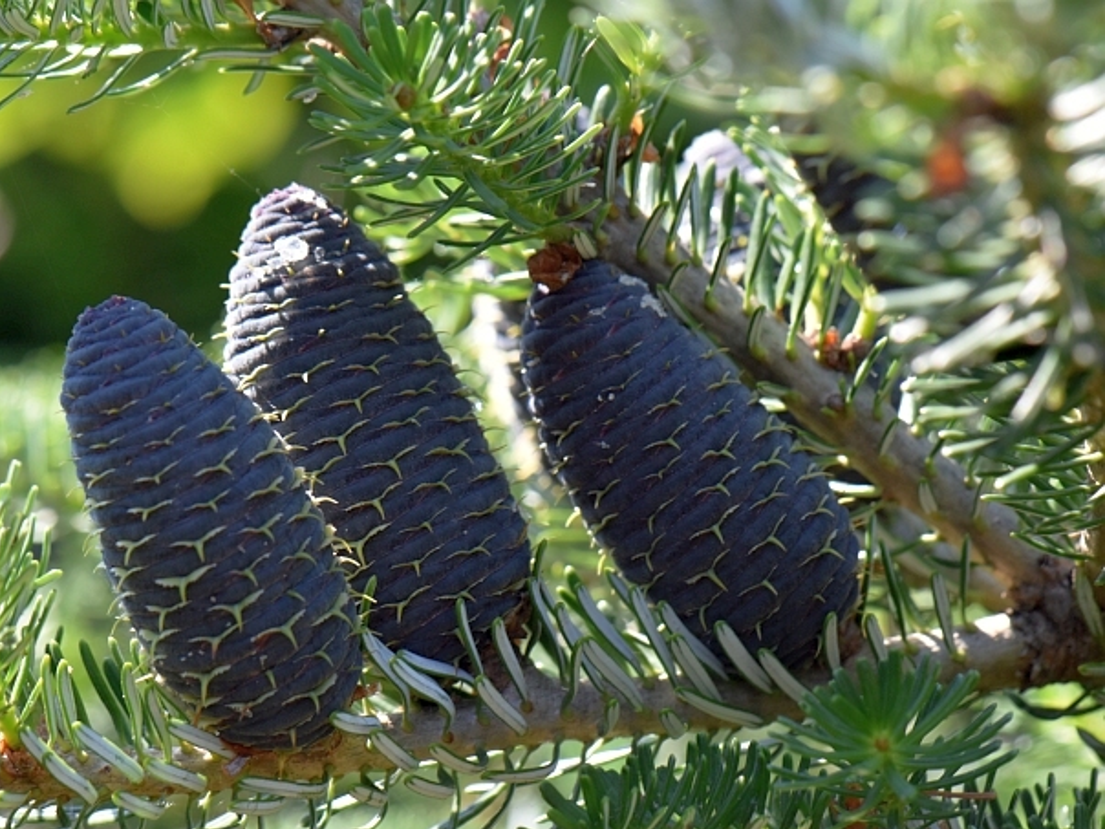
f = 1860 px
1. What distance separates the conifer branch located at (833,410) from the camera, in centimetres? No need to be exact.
About 24 cm
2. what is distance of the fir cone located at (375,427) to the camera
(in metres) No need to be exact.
About 0.22 m
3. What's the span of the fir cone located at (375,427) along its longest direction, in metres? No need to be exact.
About 0.06 m
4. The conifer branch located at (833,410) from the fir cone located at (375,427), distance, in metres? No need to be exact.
About 0.06 m
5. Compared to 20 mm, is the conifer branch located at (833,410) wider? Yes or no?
No
